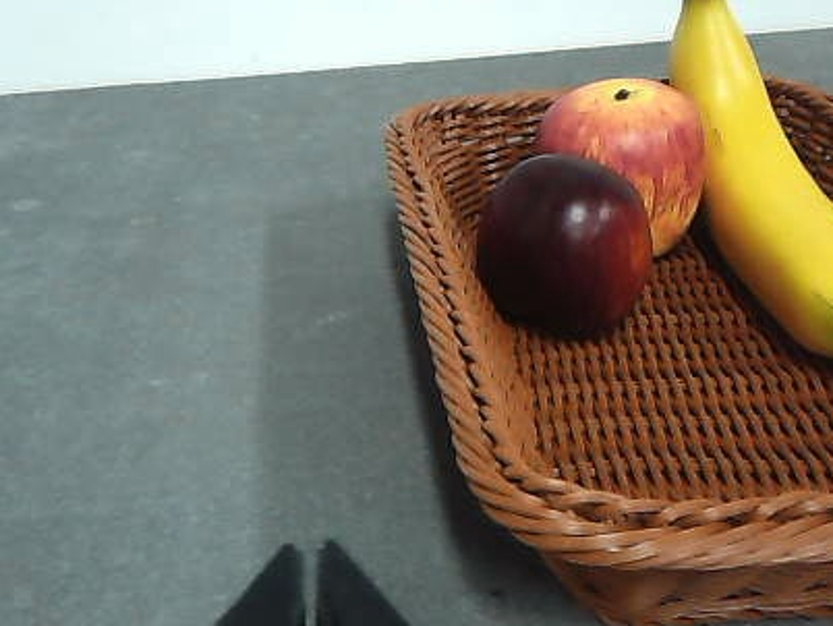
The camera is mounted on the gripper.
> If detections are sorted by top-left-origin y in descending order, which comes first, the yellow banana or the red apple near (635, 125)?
the yellow banana
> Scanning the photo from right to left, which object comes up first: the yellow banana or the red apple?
the yellow banana
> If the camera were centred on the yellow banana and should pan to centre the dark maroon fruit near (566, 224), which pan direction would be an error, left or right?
right
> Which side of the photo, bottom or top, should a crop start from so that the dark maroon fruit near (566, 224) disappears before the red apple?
bottom
